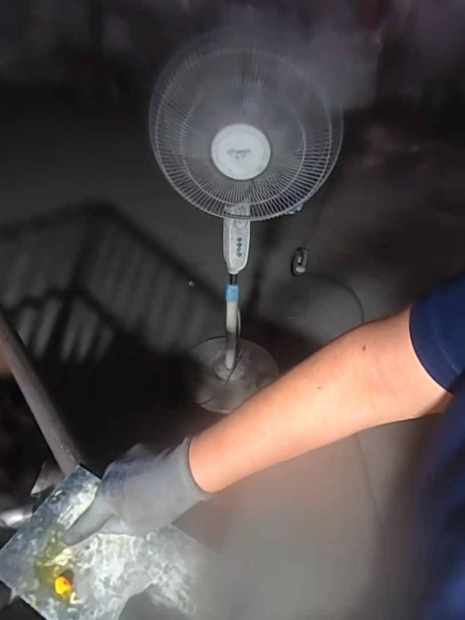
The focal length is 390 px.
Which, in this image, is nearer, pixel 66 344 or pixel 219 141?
pixel 219 141

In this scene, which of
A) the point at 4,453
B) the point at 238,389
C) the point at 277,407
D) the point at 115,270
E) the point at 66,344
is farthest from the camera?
the point at 115,270

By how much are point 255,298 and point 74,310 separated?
78.8 cm

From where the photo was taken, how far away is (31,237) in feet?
6.84

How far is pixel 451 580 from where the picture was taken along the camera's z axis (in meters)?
0.20

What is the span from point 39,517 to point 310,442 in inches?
11.71

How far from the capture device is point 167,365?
4.710ft

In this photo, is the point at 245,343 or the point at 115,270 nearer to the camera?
the point at 245,343

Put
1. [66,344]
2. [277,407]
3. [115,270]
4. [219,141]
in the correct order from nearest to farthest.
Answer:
[277,407] → [219,141] → [66,344] → [115,270]

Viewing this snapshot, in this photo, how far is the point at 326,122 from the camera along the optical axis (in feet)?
2.54

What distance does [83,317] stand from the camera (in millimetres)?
1677

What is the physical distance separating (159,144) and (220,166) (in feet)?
0.47

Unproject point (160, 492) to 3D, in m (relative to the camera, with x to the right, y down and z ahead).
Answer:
(-0.065, 0.164, 0.353)

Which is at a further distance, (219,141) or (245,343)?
(245,343)

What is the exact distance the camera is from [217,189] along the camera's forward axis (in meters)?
0.92

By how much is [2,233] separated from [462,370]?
7.229ft

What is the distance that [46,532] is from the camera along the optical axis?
40.4cm

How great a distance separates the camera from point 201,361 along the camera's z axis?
4.938 feet

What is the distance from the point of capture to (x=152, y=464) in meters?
0.37

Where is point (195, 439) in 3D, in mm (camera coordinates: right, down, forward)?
(-35, 123, 373)

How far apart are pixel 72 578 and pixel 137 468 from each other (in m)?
0.12

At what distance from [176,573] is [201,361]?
112.9 centimetres

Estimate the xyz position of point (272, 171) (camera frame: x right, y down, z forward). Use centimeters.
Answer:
(8.7, -30.2, 86.1)
